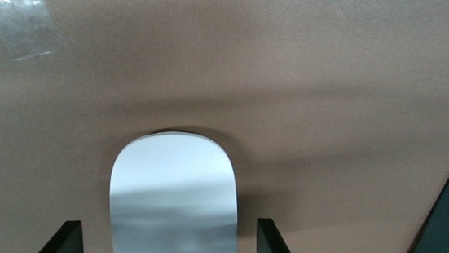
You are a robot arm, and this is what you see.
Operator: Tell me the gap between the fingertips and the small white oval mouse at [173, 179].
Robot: Around 3.7 centimetres.
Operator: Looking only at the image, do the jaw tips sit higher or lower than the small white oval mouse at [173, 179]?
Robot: Lower.
